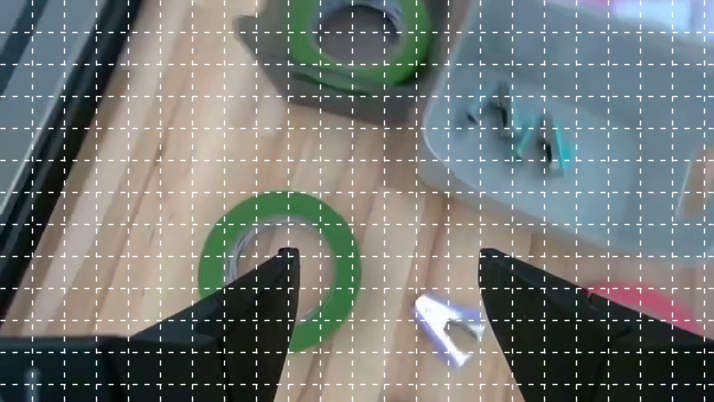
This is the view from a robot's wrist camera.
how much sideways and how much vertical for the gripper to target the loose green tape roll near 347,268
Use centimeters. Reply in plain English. Needs 2.0 cm left and 7.6 cm down to point at the loose green tape roll near 347,268.
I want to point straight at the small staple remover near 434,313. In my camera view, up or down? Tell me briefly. Down.
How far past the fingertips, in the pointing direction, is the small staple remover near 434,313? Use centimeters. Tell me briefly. 12.8 cm more.
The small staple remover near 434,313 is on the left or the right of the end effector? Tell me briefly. The small staple remover near 434,313? right.
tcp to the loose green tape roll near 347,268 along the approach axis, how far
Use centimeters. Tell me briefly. 13.2 cm in the pointing direction.
